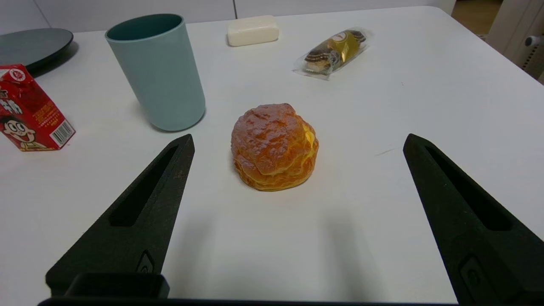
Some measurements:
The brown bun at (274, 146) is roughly 0.072 m across.
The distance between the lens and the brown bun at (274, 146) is 0.206 m.
